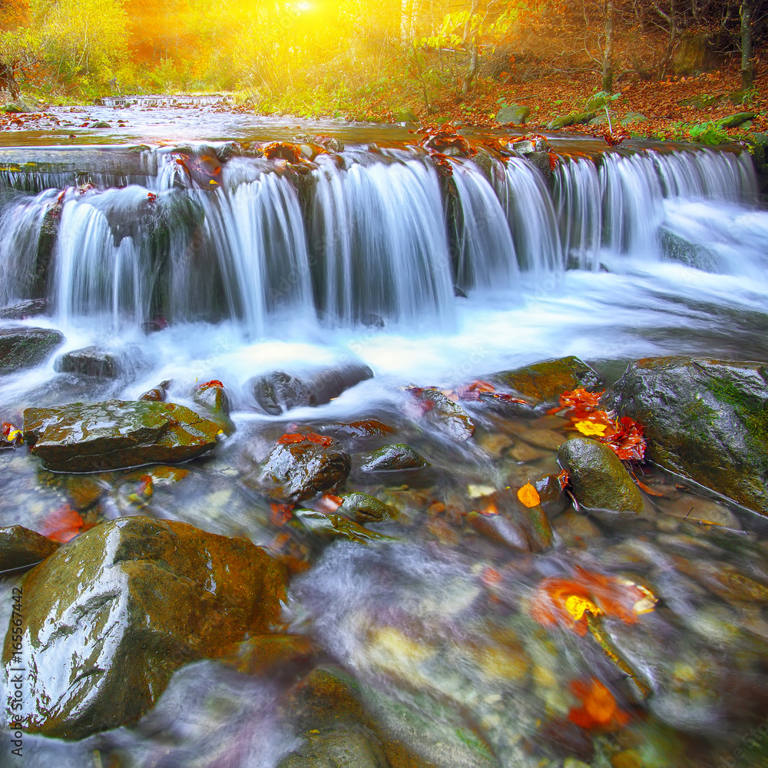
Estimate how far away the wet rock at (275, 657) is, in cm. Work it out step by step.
Opposite edges: (226, 665), (311, 640)
Actual span ≈ 38.7 cm
Span in pixels = √((311 − 226)² + (665 − 640)²) = 89 px
Focal length ≈ 490 px
Depth = focal length × actual span / span in pixels = 490 × 38.7 / 89 = 213.1 cm
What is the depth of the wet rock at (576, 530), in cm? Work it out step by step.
Opposite edges: (565, 511), (587, 544)
Actual span ≈ 24.6 cm
Span in pixels = √((587 − 565)² + (544 − 511)²) = 40 px
Depth = focal length × actual span / span in pixels = 490 × 24.6 / 40 = 301.4 cm
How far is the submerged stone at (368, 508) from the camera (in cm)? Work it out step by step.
Opposite edges: (345, 495), (395, 520)
Actual span ≈ 34.6 cm
Span in pixels = √((395 − 345)² + (520 − 495)²) = 56 px
Depth = focal length × actual span / span in pixels = 490 × 34.6 / 56 = 302.8 cm
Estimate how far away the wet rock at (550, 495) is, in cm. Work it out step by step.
Opposite edges: (543, 475), (560, 513)
Actual span ≈ 26.8 cm
Span in pixels = √((560 − 543)² + (513 − 475)²) = 42 px
Depth = focal length × actual span / span in pixels = 490 × 26.8 / 42 = 312.7 cm
